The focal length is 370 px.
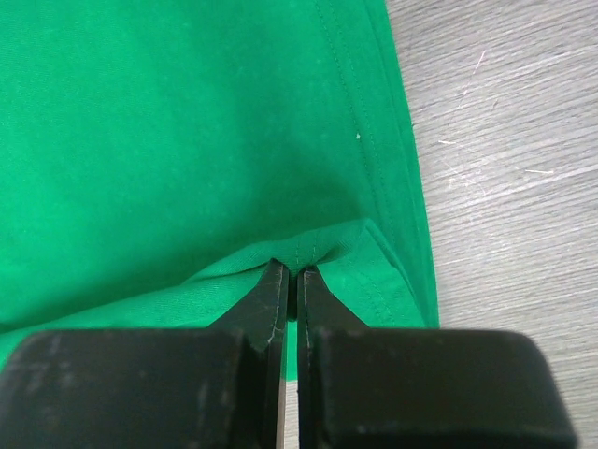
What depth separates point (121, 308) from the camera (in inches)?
8.42

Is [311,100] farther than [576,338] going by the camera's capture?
No

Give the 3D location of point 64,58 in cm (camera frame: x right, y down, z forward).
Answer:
(-12.3, -8.6, 18.9)

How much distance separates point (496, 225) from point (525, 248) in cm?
2.0

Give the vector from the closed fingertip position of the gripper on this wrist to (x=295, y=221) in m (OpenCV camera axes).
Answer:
(0.000, -0.020, 0.050)

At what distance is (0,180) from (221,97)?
14.4cm

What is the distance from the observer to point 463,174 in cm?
18.3

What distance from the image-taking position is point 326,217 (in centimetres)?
19.7

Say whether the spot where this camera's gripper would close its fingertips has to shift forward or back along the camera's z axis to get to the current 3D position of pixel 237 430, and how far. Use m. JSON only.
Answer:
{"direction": "back", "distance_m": 0.106}

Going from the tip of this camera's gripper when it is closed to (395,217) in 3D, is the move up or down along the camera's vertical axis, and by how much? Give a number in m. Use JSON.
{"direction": "up", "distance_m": 0.021}

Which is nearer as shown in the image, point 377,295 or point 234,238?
point 377,295

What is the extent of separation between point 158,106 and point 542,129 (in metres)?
0.19

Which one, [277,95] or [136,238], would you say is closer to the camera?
[277,95]

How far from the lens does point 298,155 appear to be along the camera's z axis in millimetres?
189

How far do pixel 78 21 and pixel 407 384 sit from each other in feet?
0.74

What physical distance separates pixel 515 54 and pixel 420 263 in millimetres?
108

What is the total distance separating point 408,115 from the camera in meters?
0.18

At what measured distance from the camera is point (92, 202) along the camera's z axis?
0.21 meters

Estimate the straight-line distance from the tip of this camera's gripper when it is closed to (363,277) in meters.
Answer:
0.04

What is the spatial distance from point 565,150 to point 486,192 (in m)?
0.04

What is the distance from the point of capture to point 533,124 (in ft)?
0.56

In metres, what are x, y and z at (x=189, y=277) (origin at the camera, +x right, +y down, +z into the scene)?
(-0.065, 0.031, 0.214)

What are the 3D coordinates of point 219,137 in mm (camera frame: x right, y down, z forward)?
(-43, -45, 191)

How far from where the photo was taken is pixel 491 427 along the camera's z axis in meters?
0.03

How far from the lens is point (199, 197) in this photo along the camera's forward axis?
202 mm
